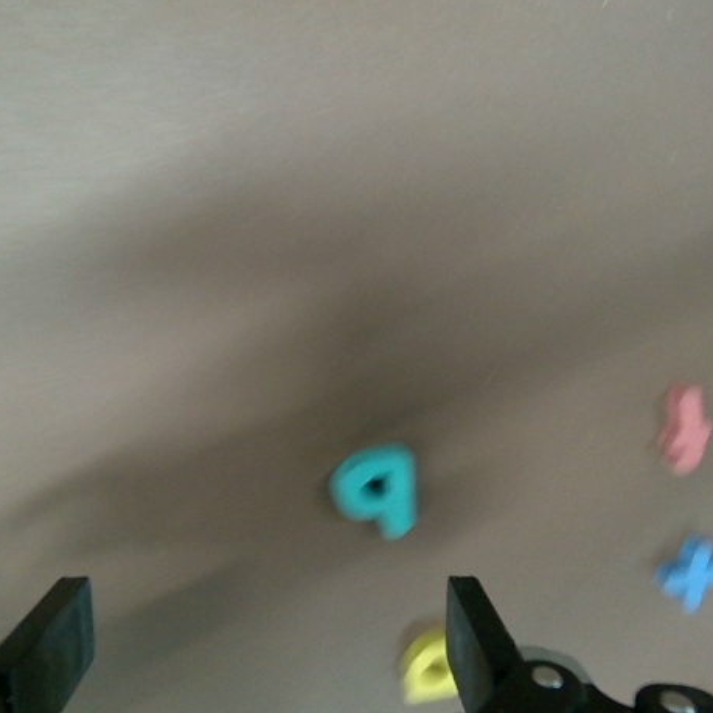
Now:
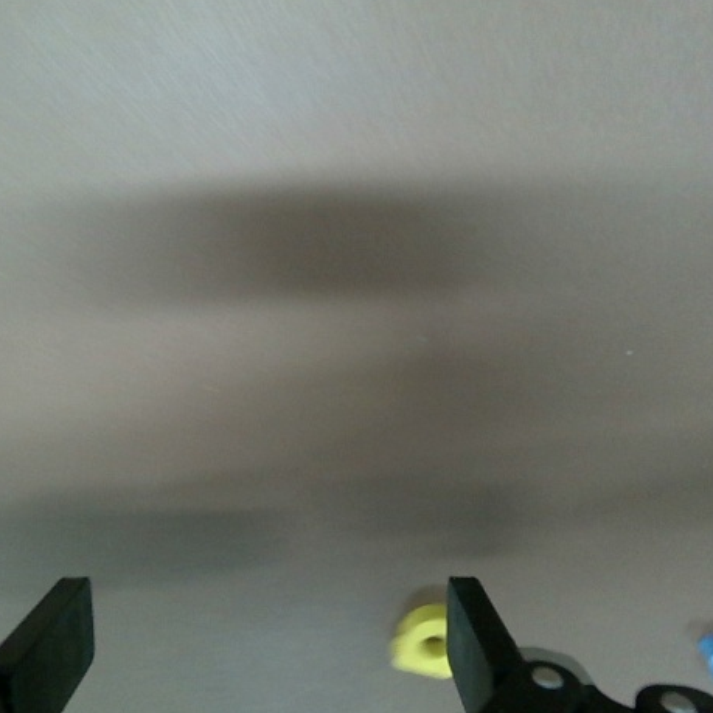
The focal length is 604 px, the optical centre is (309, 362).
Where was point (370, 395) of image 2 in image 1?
[294, 489]
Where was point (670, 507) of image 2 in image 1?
[578, 477]
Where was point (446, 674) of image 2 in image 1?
[451, 690]
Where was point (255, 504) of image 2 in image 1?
[237, 613]
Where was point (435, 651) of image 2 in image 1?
[439, 674]
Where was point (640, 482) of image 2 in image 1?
[545, 467]
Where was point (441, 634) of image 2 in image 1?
[442, 654]
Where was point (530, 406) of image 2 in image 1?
[428, 445]
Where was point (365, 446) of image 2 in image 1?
[308, 531]
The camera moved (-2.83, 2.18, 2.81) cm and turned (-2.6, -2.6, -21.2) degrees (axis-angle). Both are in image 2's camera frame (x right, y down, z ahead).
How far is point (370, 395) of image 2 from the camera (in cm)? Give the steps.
Same point in image 1: (294, 489)
Lens distortion: small
Corrected for the turn = (294, 489) rotated by (2.6, 2.6, 21.2) degrees = (281, 452)
Shift in x = 281 − 370 = -89 px
Pixels from centre = 281 − 309 = -28 px
Depth = (focal length × move right − pixels from centre × move ahead) ÷ shift = (604 × (-2.83) − (-28) × 2.81) ÷ (-89) = (-1709.32 − (-78.68)) ÷ (-89) = -1630.64 ÷ (-89) = 18.3 cm
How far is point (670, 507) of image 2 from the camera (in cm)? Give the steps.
Same point in image 1: (578, 477)
Lens distortion: small
Corrected for the turn = (578, 477) rotated by (2.6, 2.6, 21.2) degrees = (552, 546)
Shift in x = 552 − 670 = -118 px
Pixels from centre = 552 − 309 = 243 px
Depth = (focal length × move right − pixels from centre × move ahead) ÷ shift = (604 × (-2.83) − 243 × 2.81) ÷ (-118) = (-1709.32 − 682.83) ÷ (-118) = -2392.15 ÷ (-118) = 20.3 cm
